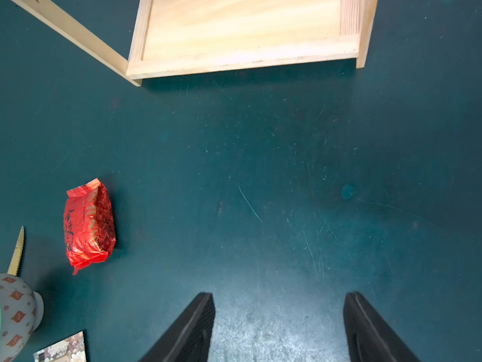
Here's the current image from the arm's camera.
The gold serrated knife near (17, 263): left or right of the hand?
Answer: left
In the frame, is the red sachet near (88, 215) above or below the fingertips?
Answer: above
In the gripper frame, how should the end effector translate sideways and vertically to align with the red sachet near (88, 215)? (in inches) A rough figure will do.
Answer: 9 in left, then 2 in down
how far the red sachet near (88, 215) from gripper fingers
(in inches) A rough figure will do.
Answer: 11 in
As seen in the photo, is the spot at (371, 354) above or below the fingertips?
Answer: below
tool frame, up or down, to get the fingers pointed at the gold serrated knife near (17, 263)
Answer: down
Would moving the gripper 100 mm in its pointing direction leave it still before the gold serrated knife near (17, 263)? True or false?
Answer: true
